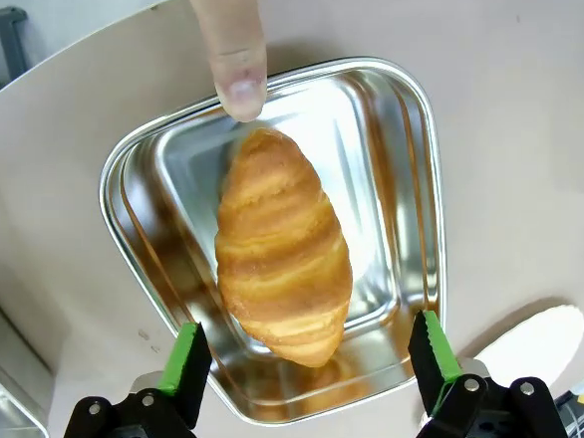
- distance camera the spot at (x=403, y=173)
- Estimated at 6.9 in.
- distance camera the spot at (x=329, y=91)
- Estimated at 6.5 in.
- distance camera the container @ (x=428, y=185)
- Estimated at 5.7 in.
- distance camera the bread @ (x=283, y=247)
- Estimated at 6.0 in.
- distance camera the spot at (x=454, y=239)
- Estimated at 8.8 in.
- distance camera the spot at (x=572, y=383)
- Estimated at 16.3 in.
